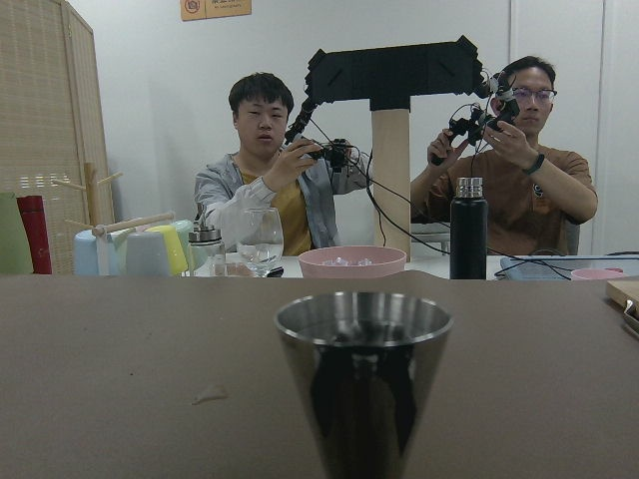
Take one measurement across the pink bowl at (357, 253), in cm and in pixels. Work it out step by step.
Physical size ≈ 18.1 cm
Edges: (299, 261), (404, 261)
Size in pixels = 404 - 299 = 105 px
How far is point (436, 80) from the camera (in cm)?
114.0
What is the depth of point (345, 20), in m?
2.39
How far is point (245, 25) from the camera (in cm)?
246.9
